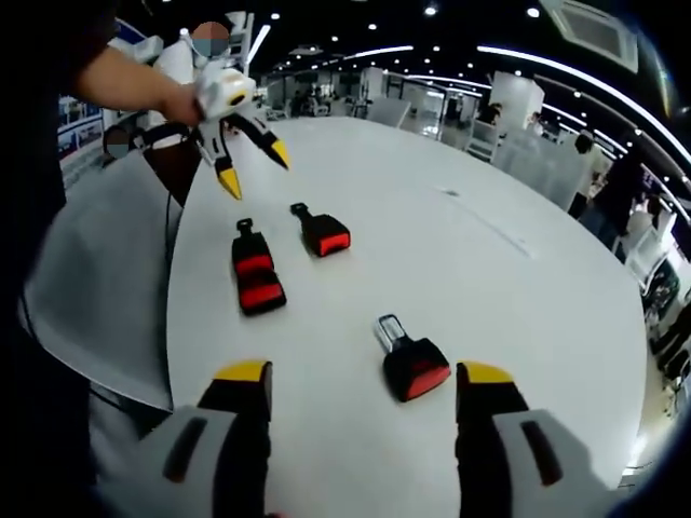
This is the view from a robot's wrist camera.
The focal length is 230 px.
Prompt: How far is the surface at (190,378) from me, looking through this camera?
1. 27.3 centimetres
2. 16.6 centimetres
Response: 2

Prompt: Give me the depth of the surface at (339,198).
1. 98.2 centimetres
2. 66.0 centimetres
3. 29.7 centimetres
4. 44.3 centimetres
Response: 4

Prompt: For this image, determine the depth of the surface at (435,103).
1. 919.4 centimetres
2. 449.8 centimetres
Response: 2

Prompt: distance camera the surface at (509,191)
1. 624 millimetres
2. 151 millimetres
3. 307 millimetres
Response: 1

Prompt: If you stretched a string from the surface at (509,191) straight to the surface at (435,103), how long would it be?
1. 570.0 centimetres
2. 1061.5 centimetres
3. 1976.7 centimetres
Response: 1

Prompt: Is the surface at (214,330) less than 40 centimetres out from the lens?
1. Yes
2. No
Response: 1

